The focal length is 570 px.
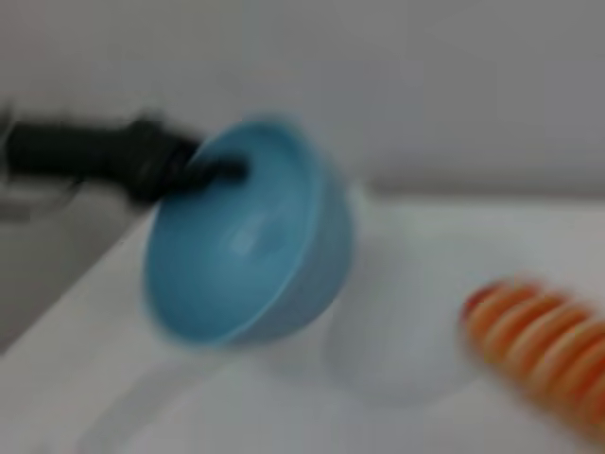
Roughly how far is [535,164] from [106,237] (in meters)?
0.74

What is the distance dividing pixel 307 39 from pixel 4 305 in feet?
2.96

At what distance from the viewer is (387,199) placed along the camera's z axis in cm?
56.2

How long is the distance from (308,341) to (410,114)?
0.20 meters

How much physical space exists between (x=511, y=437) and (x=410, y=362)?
0.09m

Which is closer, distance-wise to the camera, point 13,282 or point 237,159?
point 237,159

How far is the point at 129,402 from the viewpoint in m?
0.51

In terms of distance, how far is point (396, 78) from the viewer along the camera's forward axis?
43.9 cm

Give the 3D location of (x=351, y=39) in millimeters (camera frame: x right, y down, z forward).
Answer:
(32, -142, 432)

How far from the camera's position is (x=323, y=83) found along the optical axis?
0.48 m

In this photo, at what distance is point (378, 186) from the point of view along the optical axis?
557 millimetres

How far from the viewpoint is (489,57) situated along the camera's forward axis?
0.39 metres

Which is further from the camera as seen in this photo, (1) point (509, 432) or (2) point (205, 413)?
(2) point (205, 413)

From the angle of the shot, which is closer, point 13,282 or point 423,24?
point 423,24

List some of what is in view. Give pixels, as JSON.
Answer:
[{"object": "blue bowl", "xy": [250, 237]}]

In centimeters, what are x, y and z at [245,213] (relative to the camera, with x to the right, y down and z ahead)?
(-4.7, -1.1, 41.9)

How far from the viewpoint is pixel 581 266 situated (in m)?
0.38

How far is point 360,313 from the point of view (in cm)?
45.2
